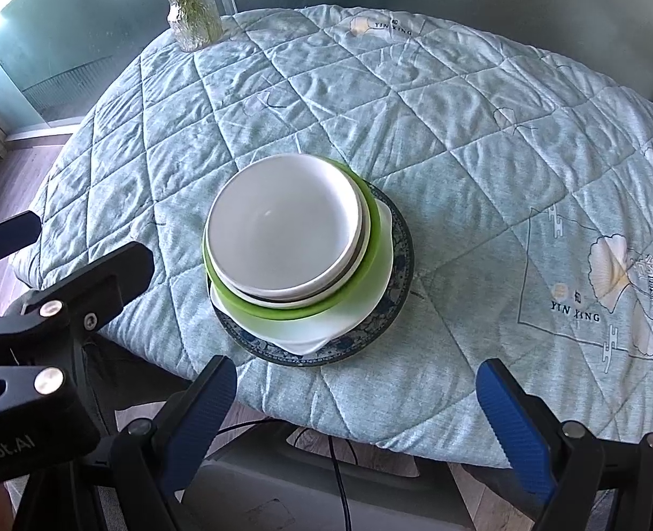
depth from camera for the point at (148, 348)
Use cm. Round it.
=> 28
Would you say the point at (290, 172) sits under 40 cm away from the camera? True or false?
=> True
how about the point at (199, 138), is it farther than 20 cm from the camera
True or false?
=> True
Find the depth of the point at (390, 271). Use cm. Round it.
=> 25
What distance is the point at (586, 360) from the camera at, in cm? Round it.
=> 22
